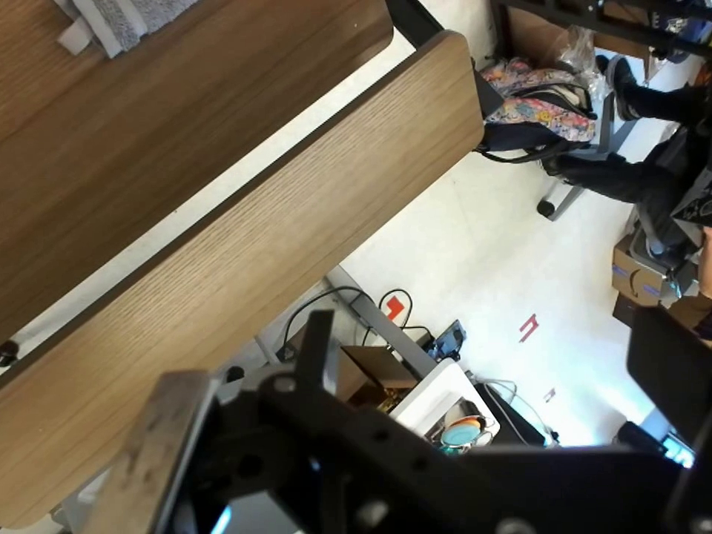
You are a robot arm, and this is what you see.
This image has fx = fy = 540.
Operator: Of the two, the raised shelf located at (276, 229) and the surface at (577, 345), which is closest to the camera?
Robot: the raised shelf located at (276, 229)
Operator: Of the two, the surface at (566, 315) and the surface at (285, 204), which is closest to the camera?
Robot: the surface at (285, 204)
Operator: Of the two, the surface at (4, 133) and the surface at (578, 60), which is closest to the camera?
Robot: the surface at (4, 133)
